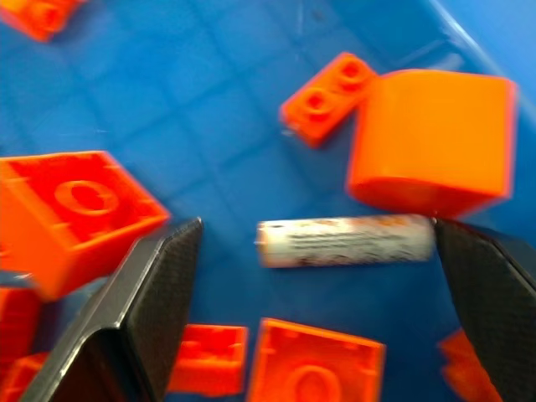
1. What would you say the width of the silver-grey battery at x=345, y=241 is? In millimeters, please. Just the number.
14
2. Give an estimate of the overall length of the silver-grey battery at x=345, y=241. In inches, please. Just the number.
2.0
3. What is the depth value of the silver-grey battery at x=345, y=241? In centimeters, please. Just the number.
9.5
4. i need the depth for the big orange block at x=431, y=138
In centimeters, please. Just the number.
8.2
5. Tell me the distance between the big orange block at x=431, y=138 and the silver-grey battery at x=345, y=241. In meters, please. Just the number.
0.036
